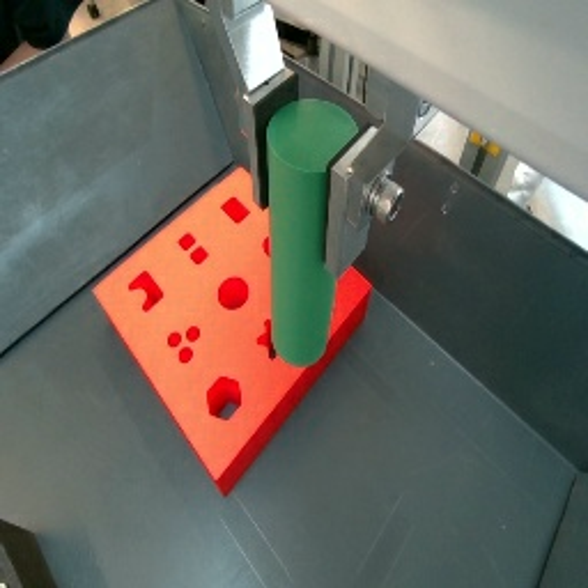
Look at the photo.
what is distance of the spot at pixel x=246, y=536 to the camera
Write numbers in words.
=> thirteen inches
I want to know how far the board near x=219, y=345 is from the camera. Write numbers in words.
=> fifteen inches
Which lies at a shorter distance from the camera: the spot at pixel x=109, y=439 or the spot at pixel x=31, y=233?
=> the spot at pixel x=109, y=439
